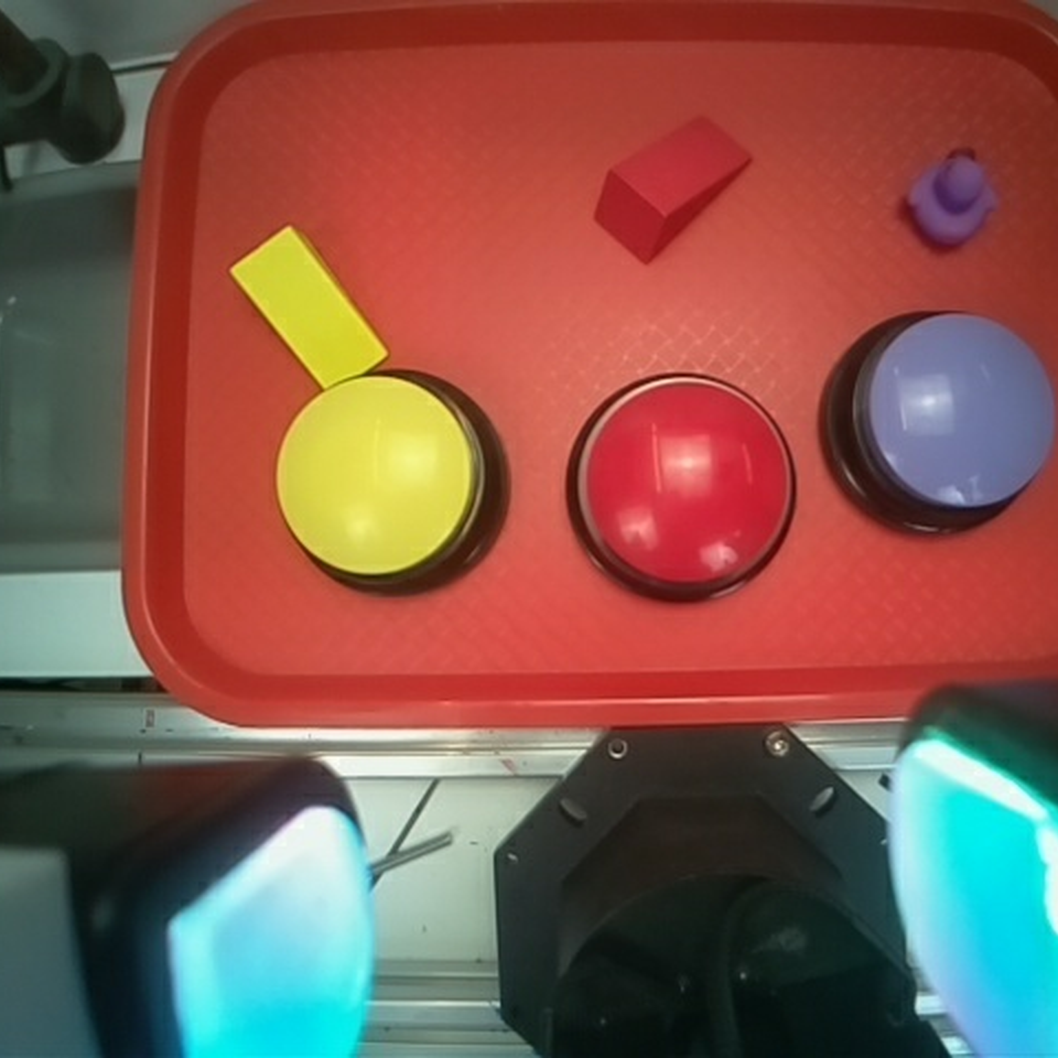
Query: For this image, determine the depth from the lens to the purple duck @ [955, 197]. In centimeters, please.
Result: roughly 27.6 centimeters
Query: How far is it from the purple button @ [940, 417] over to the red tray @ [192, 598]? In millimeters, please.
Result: roughly 294 millimeters
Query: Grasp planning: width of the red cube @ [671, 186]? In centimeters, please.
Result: roughly 3.2 centimeters
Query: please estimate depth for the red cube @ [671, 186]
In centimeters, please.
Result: roughly 27.8 centimeters
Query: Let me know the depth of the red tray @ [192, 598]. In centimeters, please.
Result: roughly 28.4 centimeters
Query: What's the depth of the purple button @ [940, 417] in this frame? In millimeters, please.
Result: roughly 255 millimeters
